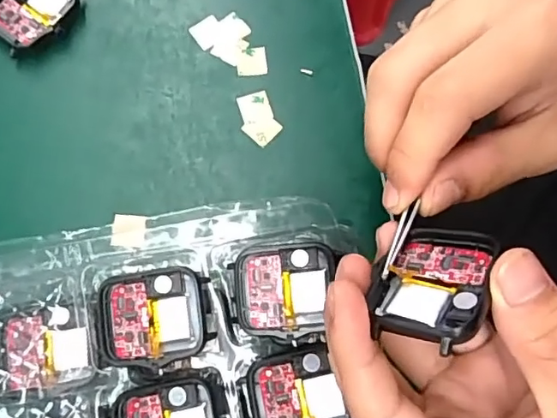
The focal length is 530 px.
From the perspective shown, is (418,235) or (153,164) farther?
(153,164)

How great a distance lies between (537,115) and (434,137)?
5.0 centimetres

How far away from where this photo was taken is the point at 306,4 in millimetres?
287

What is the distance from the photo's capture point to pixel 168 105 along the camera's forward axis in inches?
10.71

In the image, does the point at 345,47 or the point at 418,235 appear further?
the point at 345,47

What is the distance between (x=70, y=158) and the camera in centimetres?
26.1

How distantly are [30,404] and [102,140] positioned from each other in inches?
4.91

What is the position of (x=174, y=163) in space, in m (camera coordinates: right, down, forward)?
(-0.052, -0.023, 0.266)

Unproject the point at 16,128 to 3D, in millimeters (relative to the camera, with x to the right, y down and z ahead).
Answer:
(-129, -40, 263)

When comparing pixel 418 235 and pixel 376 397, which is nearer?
pixel 376 397

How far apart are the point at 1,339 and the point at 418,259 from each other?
0.175 metres

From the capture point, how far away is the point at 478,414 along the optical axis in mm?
194

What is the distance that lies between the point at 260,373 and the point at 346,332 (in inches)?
2.69

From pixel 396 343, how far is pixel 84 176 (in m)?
0.165

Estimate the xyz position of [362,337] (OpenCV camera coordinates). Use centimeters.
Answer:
(2.6, 4.0, 16.5)

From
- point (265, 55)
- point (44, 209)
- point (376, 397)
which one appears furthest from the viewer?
point (265, 55)

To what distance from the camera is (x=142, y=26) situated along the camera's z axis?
0.922ft

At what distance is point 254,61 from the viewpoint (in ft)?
0.916

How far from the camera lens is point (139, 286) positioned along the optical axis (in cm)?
22.4

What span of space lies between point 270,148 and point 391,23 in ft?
3.013

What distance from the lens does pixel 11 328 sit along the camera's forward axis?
22.7cm

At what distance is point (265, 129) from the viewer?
0.271 m

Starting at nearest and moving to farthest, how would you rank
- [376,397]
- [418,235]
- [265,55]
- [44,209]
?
[376,397]
[418,235]
[44,209]
[265,55]
